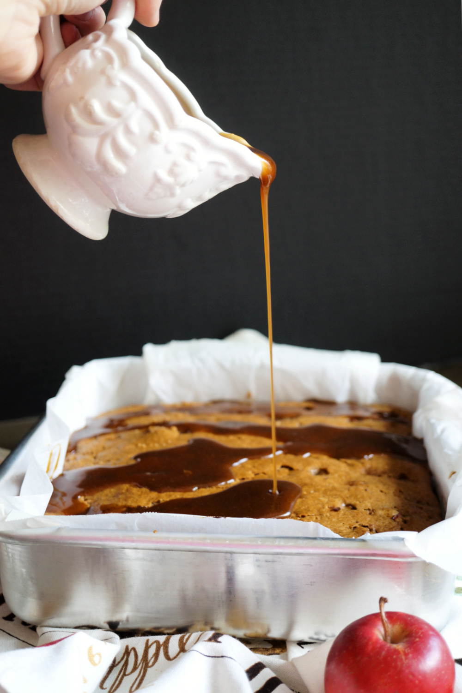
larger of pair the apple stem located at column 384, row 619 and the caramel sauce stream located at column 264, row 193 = caramel sauce stream
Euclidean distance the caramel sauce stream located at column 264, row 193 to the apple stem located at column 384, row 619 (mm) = 252
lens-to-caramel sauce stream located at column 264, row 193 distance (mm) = 549
